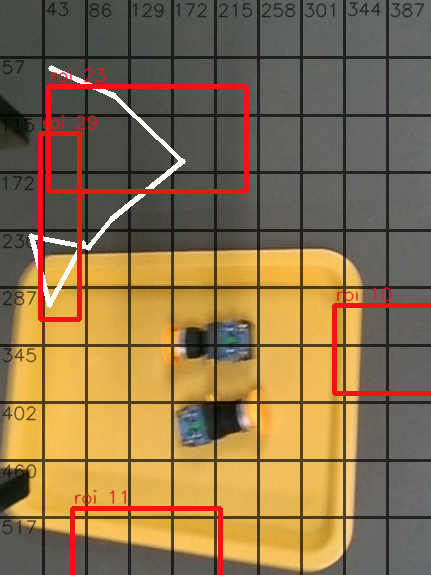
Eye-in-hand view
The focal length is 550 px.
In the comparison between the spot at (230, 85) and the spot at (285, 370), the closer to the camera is the spot at (285, 370).
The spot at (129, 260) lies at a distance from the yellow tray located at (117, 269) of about 1.7 centimetres.
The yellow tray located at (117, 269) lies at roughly 53.3 centimetres from the camera.
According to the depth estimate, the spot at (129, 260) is 52.7 centimetres from the camera.
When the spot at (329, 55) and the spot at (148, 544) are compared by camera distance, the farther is the spot at (329, 55).
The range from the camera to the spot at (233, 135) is 55.1 centimetres.
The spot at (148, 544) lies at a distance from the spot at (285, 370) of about 19.9 centimetres.
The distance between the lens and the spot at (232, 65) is 56.7 centimetres.
